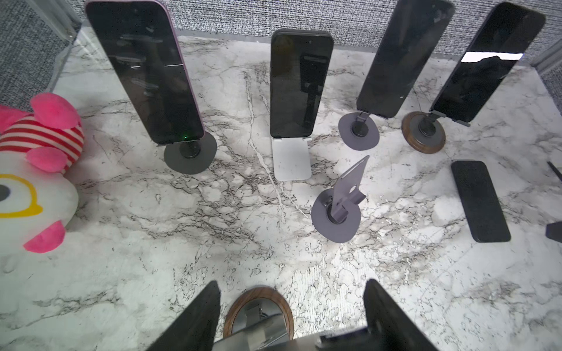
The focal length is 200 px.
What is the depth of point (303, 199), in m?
0.337
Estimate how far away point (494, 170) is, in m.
0.405
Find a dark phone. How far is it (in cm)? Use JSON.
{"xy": [512, 26], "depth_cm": 27.7}
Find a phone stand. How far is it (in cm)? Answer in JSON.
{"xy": [336, 212], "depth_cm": 27.9}
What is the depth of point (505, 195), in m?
0.388
